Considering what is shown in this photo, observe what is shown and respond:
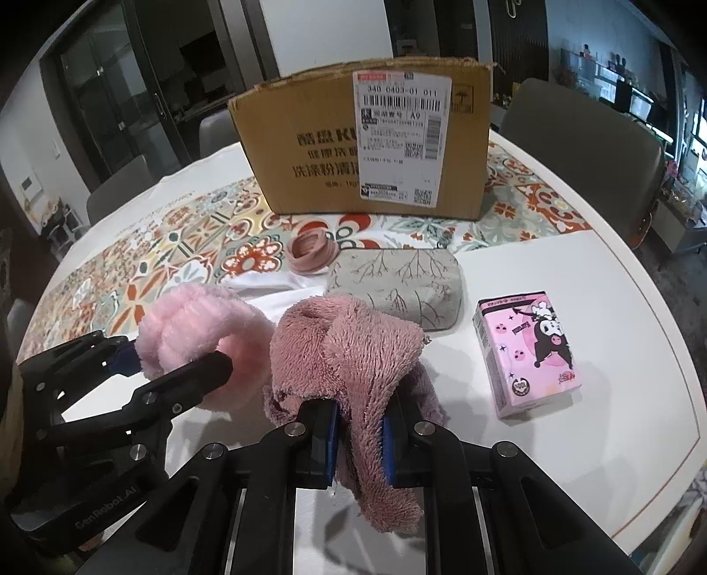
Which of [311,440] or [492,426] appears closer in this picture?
[311,440]

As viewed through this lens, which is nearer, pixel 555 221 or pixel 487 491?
pixel 487 491

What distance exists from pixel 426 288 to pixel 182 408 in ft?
0.48

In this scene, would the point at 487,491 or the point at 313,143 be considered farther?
the point at 313,143

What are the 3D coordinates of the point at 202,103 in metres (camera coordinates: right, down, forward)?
(-2.007, -2.595, 2.365)

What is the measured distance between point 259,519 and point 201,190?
0.54 meters

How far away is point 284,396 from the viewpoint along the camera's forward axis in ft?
0.32

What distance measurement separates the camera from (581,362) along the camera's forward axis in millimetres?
142

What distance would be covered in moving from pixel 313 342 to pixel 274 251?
0.18 meters

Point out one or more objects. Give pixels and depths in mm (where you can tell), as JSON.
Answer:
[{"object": "dusty pink fluffy cloth", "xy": [345, 341], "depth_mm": 97}, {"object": "band", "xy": [199, 327]}, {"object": "grey printed pouch", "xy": [398, 283], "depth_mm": 185}, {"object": "open cardboard box", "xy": [309, 146], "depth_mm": 212}, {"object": "pink tissue pack", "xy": [526, 350], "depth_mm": 131}]

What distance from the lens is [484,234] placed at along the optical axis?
0.749 feet

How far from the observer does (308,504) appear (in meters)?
0.12

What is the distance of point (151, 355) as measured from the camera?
0.11 m

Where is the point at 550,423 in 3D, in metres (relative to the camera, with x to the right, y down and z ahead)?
(0.120, 0.073, 0.126)

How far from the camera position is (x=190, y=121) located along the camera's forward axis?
2.31m

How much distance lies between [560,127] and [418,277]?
43.2 cm

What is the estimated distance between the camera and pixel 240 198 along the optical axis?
0.35 metres

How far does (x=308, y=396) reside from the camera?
91 millimetres
